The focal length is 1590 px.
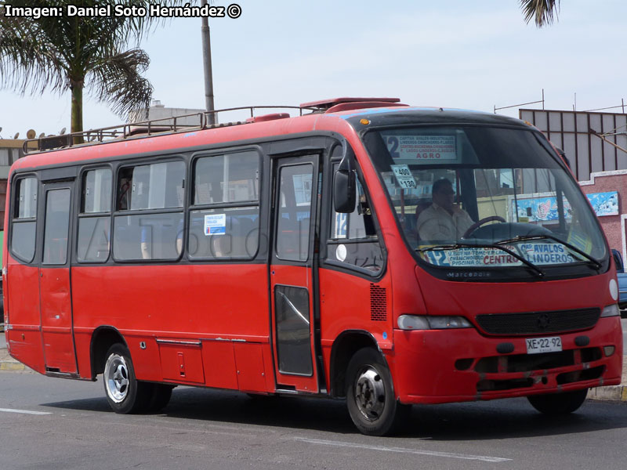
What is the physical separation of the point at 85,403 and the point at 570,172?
26.6 feet

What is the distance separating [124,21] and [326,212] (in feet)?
47.5

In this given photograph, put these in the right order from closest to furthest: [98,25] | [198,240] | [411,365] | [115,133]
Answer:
[411,365] → [198,240] → [115,133] → [98,25]

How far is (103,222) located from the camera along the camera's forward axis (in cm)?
1808

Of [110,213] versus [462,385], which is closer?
[462,385]

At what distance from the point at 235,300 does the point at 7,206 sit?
6.59 metres

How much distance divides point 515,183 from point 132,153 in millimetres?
5607

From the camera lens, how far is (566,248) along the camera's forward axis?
1316cm

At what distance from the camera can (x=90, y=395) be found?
2113 cm

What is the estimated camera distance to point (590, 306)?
43.1 feet

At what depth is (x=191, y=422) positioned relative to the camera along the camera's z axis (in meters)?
16.0

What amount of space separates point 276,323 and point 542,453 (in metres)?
3.78

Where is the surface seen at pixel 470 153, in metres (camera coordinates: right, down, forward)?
(1.32, -0.69, 13.38)

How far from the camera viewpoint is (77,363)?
18.5m

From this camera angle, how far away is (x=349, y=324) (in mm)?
13045

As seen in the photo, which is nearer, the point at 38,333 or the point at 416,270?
the point at 416,270

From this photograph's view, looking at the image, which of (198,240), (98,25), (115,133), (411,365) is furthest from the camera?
(98,25)

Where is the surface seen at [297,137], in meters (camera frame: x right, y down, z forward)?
(-0.15, -0.88, 14.33)

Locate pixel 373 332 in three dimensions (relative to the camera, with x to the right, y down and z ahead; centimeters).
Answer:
(48, 78, 1270)

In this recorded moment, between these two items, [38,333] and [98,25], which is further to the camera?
[98,25]

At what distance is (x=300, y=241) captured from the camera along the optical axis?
1402 cm

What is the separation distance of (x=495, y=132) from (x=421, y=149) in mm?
890

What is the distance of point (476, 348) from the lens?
12293mm
